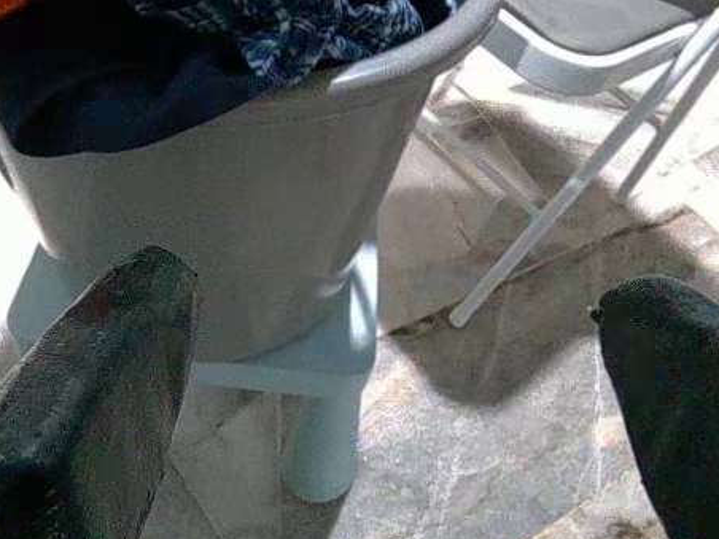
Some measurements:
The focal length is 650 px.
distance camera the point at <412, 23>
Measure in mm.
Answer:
The depth is 293 mm.
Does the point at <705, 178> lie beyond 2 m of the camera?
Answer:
Nope
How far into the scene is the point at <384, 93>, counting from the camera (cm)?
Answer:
Roughly 27.4 cm from the viewpoint.
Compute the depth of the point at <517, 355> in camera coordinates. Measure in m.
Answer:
Around 0.912 m.
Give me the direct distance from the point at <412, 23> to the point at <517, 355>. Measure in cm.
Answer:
About 69.0 cm apart.
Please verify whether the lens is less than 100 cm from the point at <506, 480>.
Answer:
Yep
